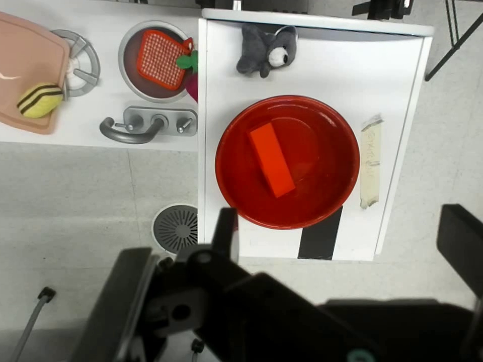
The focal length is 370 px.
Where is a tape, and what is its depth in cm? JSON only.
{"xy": [371, 163], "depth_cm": 45.9}
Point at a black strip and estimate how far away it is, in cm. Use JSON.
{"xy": [322, 239], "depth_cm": 49.6}
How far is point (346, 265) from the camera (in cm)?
157.3
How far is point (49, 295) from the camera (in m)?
1.511
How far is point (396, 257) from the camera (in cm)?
156.8
